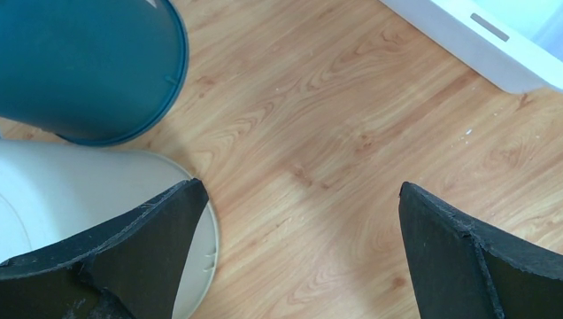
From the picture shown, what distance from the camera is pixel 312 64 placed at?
49.2 centimetres

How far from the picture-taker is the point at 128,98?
0.454 meters

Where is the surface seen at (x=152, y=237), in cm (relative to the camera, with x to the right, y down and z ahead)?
(-3.5, 2.1, 10.6)

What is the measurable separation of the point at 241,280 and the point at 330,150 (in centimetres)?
19.6

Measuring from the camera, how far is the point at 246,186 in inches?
19.38

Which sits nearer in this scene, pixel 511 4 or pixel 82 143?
pixel 511 4

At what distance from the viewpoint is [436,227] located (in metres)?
0.108

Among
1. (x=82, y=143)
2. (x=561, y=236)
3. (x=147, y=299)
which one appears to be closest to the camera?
(x=147, y=299)

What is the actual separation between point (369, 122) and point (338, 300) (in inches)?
8.62

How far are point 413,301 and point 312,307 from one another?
11.9 centimetres

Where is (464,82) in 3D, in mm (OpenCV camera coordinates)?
(225, -94, 456)

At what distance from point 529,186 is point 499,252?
16.81 inches

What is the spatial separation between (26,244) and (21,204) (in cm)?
2.7

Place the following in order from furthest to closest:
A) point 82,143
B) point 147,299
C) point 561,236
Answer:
point 82,143 > point 561,236 > point 147,299

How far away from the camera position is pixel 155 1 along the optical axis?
0.476 metres

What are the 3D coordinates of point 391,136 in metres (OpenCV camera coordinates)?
(0.136, -0.029, 0.466)

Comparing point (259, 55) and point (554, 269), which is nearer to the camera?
point (554, 269)

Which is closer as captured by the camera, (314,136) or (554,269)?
(554,269)

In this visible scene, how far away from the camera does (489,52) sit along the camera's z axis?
36.7cm

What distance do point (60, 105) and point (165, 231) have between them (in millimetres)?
348

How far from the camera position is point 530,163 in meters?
0.435

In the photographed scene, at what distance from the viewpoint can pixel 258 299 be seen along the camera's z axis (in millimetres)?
476

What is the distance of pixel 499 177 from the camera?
1.442ft
